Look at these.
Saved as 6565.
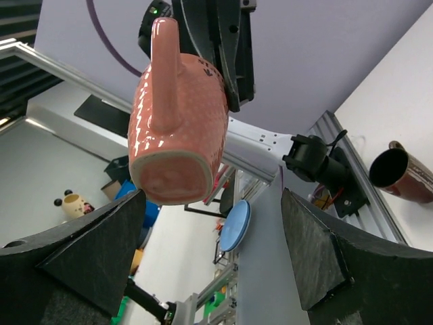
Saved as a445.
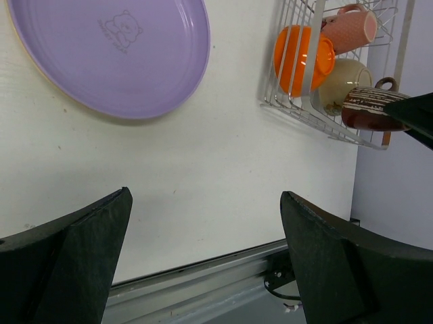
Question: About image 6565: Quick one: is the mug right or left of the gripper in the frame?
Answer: Right.

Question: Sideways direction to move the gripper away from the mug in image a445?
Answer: Left.

